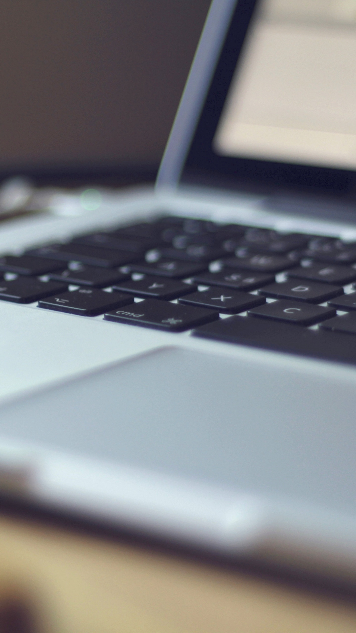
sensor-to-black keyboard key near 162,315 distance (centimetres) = 23.9
